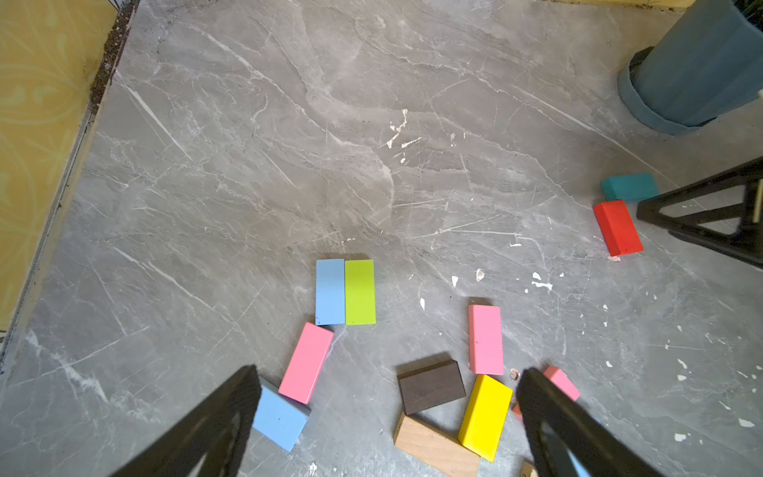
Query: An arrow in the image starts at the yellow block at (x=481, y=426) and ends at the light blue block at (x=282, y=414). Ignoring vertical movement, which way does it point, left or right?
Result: left
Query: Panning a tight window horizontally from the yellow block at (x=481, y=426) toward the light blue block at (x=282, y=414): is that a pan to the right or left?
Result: left
